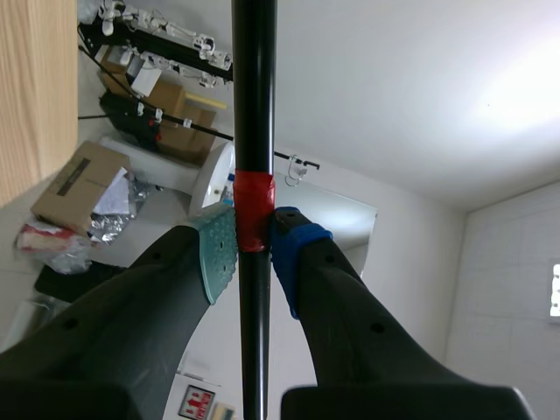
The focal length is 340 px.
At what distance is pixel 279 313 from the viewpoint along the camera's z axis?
2394 millimetres

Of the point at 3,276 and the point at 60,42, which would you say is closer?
the point at 60,42

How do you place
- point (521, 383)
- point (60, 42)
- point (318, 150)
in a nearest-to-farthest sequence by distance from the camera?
1. point (60, 42)
2. point (521, 383)
3. point (318, 150)

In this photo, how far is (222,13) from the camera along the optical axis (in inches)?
62.36

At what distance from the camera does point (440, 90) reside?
1.60 metres

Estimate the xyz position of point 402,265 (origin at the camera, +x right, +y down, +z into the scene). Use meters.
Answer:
(0.897, 0.440, 2.612)

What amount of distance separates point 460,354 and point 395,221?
102.9 cm

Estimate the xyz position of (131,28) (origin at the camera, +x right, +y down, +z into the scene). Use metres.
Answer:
(-0.713, -0.833, 1.567)

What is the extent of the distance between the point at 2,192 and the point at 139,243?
6.931 feet

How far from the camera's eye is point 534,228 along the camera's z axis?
2040 millimetres

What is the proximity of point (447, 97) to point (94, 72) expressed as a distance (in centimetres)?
181.2

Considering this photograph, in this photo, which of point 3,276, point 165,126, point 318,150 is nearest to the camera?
point 3,276

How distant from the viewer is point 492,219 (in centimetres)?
244.5

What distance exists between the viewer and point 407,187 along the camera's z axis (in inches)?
105.71

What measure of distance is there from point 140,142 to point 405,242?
2.05 m

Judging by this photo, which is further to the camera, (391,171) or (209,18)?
(391,171)

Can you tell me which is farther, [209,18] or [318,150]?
[318,150]

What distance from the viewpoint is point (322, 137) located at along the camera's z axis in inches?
93.11

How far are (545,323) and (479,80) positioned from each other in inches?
51.62

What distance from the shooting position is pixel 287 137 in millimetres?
2522

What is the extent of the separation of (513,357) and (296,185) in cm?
173.2

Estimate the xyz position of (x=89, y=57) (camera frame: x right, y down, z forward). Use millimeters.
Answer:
(-994, -766, 1715)

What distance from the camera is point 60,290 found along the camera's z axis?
186.6 cm
